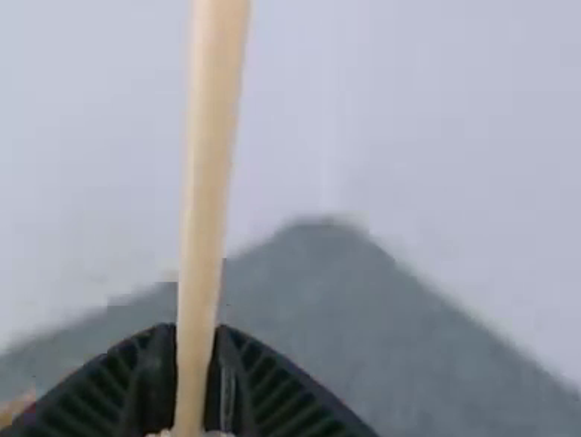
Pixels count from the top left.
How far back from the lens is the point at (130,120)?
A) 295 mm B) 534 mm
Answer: B) 534 mm
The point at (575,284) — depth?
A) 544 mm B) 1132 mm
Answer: A) 544 mm
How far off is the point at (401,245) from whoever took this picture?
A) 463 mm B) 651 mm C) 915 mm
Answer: B) 651 mm
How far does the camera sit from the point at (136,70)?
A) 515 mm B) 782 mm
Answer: A) 515 mm
